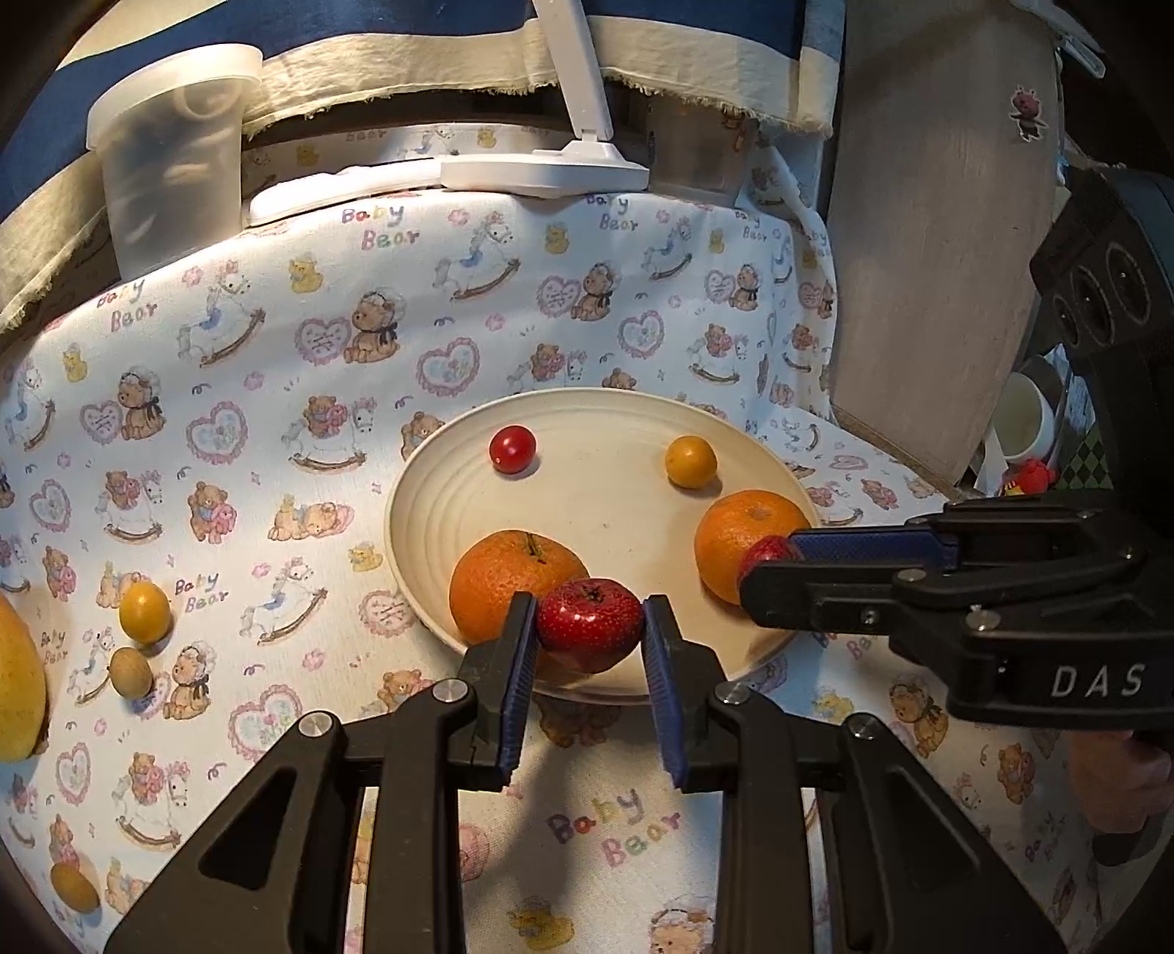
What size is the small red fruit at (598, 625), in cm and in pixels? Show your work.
True size ≈ 2.5 cm
Opposite edges: (546, 595), (634, 646)
Apparent size = √((634 − 546)² + (646 − 595)²) = 102 px
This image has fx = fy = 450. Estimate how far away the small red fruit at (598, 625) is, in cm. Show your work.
Distance = focal length × true size / apparent size = 450 × 2.5 / 102 = 11.0 cm
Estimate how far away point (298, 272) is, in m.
0.154
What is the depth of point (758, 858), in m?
0.041
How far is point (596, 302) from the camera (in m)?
0.257
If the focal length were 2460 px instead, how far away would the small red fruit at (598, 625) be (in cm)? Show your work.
Distance = focal length × true size / apparent size = 2460 × 2.5 / 102 = 60.3 cm
